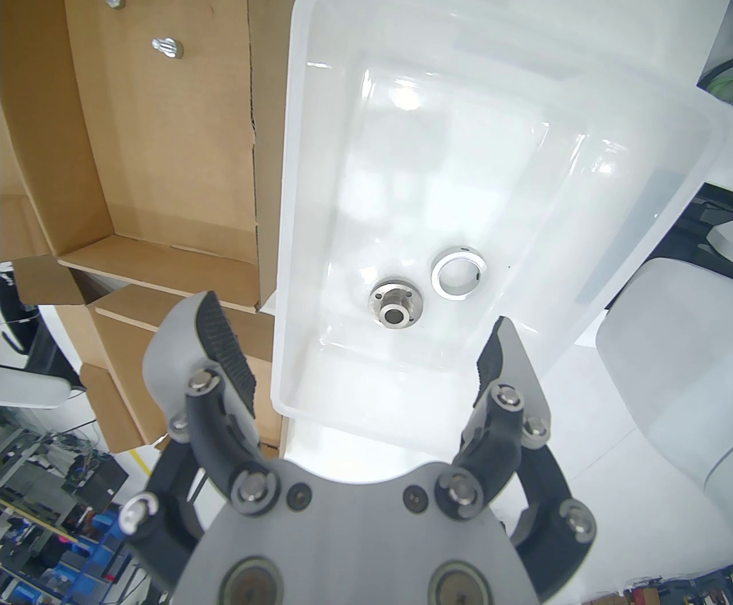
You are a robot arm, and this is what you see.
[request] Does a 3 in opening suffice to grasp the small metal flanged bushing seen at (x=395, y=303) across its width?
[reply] Yep
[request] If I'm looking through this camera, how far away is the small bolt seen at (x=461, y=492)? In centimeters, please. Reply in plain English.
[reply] The depth of the small bolt seen at (x=461, y=492) is 5.6 cm.
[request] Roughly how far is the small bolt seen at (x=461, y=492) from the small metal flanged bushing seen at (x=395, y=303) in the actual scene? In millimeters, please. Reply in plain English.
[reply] The 3D distance between the small bolt seen at (x=461, y=492) and the small metal flanged bushing seen at (x=395, y=303) comes to 217 mm.
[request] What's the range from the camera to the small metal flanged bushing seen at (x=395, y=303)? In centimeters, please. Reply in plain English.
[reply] The small metal flanged bushing seen at (x=395, y=303) has a depth from the camera of 26.8 cm.
